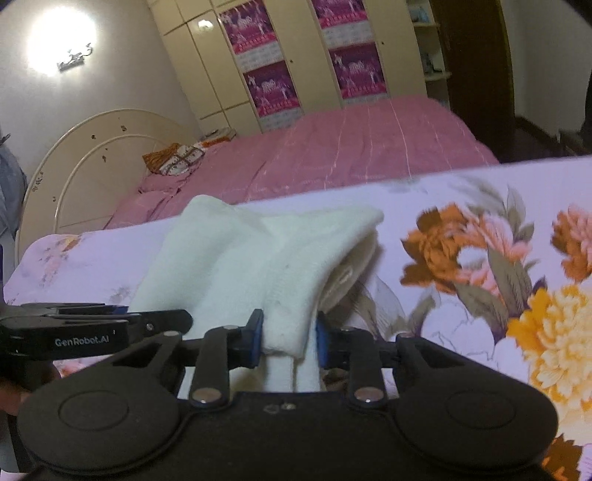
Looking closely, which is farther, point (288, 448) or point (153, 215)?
point (153, 215)

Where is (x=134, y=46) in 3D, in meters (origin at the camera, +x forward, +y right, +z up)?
(1.499, -1.288, 1.698)

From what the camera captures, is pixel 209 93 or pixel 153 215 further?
pixel 209 93

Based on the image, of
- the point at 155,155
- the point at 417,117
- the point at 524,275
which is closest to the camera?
the point at 524,275

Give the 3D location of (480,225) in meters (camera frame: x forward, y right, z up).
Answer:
(0.225, 0.187, 0.028)

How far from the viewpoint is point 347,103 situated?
209.6 cm

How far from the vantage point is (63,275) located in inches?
17.66

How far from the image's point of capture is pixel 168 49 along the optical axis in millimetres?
1863

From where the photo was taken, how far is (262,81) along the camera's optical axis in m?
2.061

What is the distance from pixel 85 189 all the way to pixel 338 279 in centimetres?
166.3

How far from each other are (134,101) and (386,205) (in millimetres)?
2128

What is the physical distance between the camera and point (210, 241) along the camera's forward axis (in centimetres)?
20.7

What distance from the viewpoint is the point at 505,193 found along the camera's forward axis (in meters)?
0.239

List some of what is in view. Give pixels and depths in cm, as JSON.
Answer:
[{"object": "floral sheet", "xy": [481, 259], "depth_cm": 19.9}, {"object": "cream headboard", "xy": [93, 167], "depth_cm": 128.4}]

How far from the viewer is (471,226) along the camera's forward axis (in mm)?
230

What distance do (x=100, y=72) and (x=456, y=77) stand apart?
3.143m

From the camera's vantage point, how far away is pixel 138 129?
1630 mm

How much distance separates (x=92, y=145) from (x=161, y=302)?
5.601ft
